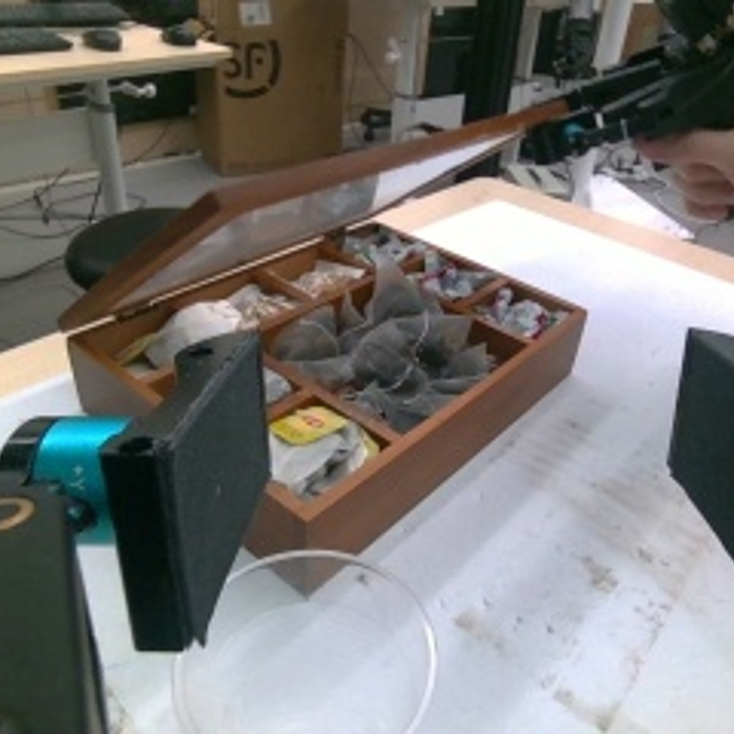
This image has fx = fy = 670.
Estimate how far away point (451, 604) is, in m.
0.305
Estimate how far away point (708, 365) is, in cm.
10.3
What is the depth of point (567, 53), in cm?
310.6
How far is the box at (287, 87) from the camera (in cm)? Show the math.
True size ≈ 57.0 cm
Edges: (200, 87), (341, 87)
Apparent size = 341 - 200 = 141 px
Distance = focal length × true size / apparent size = 670 × 57.0 / 141 = 270.9 cm
